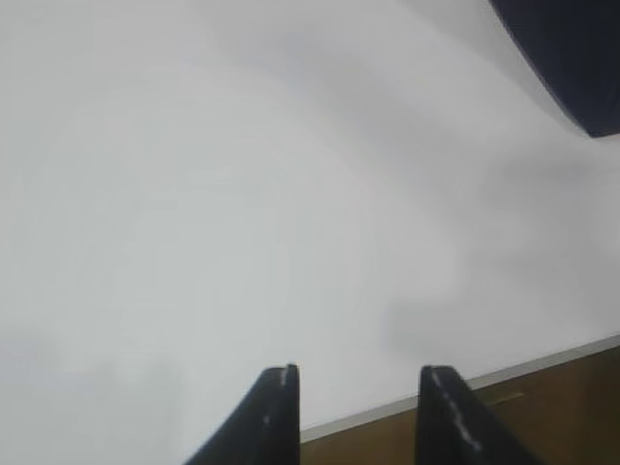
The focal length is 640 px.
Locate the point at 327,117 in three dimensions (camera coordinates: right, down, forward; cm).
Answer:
(1.4, -8.8, 49.7)

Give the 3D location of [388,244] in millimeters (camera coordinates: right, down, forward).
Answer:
(51, 8, 422)

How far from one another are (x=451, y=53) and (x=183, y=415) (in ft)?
1.155

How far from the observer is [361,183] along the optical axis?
45.5 centimetres

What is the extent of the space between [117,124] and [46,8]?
0.595 ft

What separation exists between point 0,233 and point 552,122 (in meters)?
0.398

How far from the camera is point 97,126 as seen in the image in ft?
1.683

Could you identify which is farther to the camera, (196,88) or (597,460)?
(597,460)

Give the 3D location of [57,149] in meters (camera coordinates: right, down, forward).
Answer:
(-0.189, -0.063, 0.502)

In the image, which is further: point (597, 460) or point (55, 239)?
point (597, 460)

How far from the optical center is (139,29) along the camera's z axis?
58.3cm

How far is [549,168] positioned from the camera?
446 millimetres

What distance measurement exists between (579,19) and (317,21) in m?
0.230

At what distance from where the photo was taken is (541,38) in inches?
18.50

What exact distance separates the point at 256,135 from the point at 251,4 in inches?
6.54

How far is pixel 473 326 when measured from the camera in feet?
1.250

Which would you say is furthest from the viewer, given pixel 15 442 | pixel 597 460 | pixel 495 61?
pixel 597 460

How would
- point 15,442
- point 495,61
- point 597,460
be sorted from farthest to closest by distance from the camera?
point 597,460 → point 495,61 → point 15,442

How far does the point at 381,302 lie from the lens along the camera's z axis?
15.61 inches

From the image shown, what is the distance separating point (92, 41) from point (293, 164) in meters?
0.236

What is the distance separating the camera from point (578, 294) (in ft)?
1.270

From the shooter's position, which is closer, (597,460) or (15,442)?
(15,442)

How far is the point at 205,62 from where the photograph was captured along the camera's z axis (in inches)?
21.62
